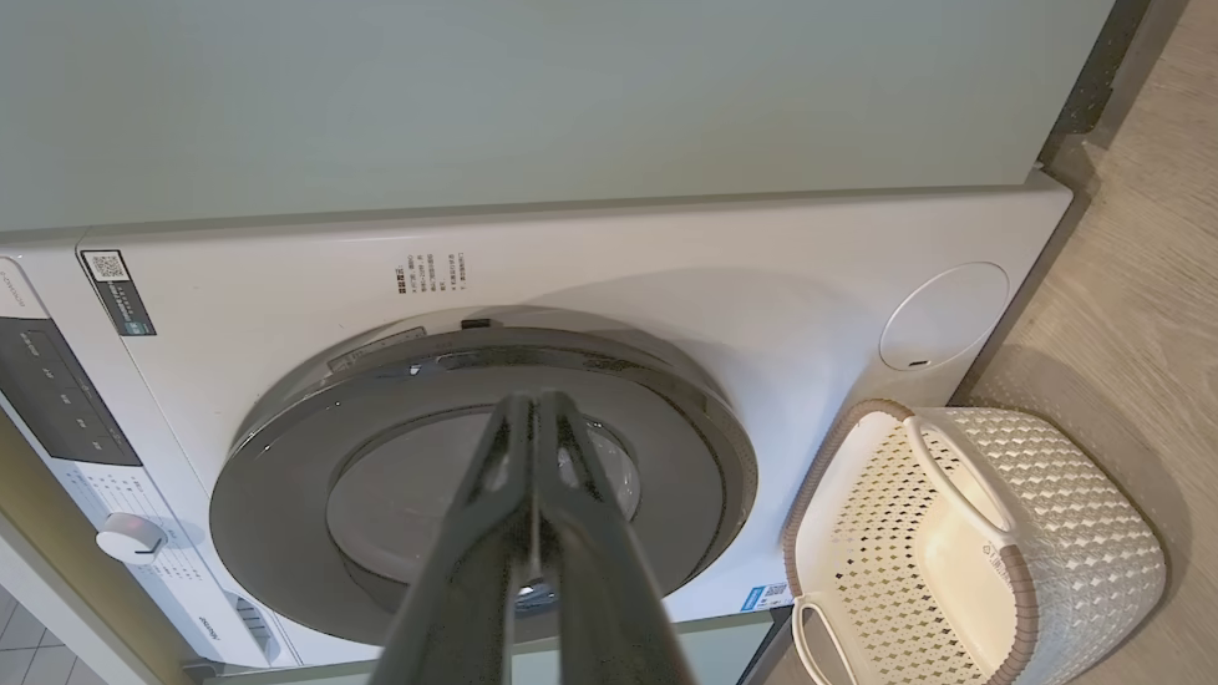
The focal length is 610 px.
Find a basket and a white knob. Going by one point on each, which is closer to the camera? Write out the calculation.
Basket: at (917, 543), depth ≈ 62.8 cm
White knob: at (130, 537), depth ≈ 50.2 cm
Depths: 50.2 < 62.8
Closer: white knob
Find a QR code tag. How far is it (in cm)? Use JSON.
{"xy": [108, 269], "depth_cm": 34.8}
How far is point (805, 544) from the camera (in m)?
0.64
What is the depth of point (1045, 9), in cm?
33.7
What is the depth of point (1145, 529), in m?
0.40
